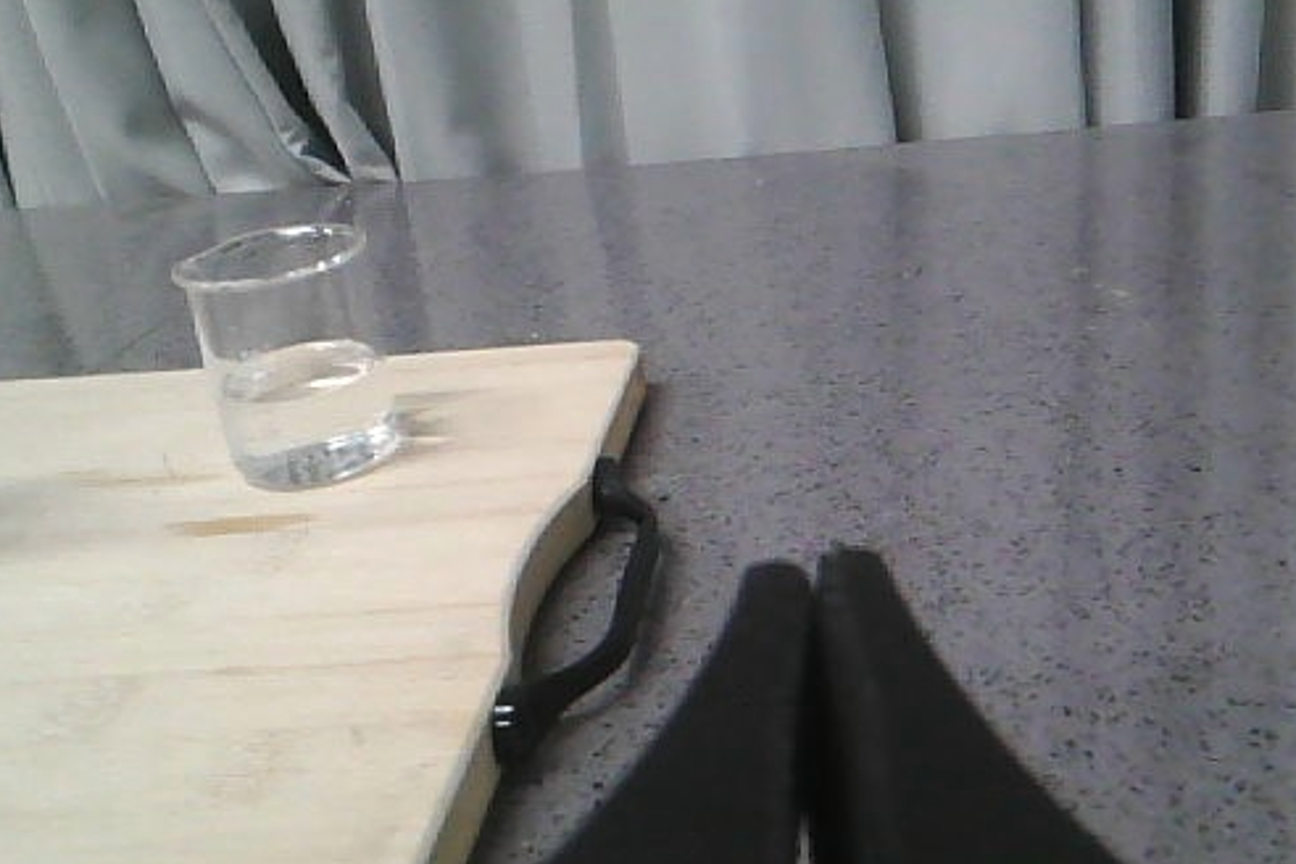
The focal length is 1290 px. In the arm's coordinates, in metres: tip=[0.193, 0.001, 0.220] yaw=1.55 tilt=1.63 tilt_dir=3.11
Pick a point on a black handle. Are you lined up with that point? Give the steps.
Black handle: at (594, 601)
Spot straight below the gripper: below the picture
Error right in the picture ≈ -0.069 m
Error up in the picture ≈ 0.182 m
Picture right, in the arm's axes = (cos(yaw), sin(yaw)) = (cos(1.55), sin(1.55)) = (0.021, 1.000)
Picture up, in the arm's axes = (-sin(yaw), cos(yaw)) = (-1.000, 0.021)
Move = error right × picture right + error up × picture up = -0.069 × (0.021, 1.000) + 0.182 × (-1.000, 0.021) = (-0.183, -0.065) m
Goal = tip + move = (0.193, 0.001) + (-0.183, -0.065) = (0.010, -0.064) m
Distance to move = √((-0.183)² + (-0.065)²) = 0.194 m
Lined up (within 0.02 m)? 0.194 ≥ 0.02, so no
